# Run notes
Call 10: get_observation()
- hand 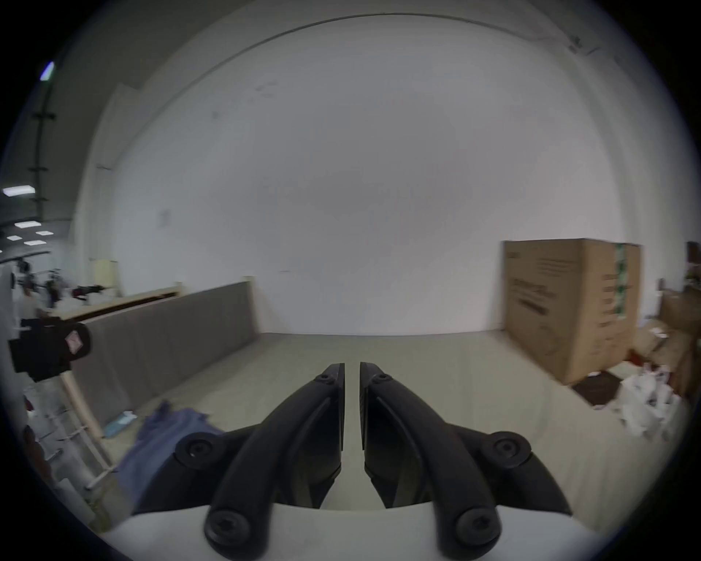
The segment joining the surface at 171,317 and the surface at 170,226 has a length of 133.5 centimetres.
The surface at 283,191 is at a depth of 112.7 centimetres.
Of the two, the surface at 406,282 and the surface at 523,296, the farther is the surface at 406,282.
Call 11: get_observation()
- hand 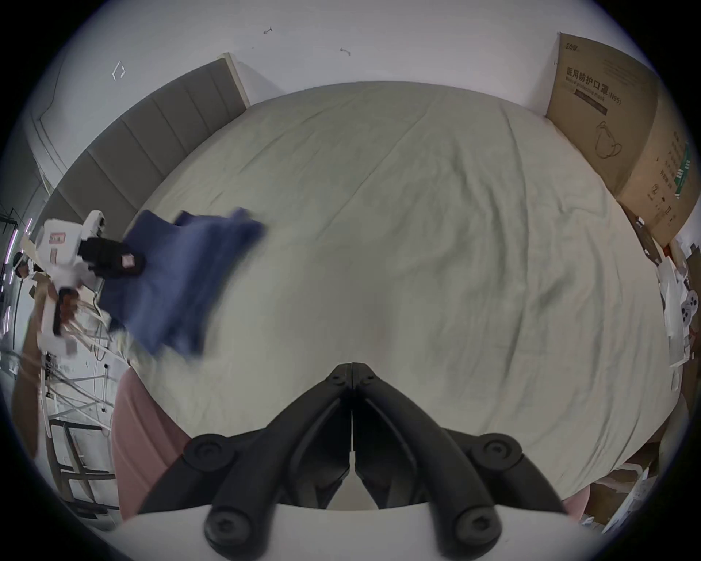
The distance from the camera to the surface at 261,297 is 19.6 centimetres.
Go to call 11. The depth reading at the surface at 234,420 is 14.4 centimetres.
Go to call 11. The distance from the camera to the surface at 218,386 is 16.0 centimetres.
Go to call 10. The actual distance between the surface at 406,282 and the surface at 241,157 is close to 137.1 centimetres.
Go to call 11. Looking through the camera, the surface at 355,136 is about 32.1 centimetres away.
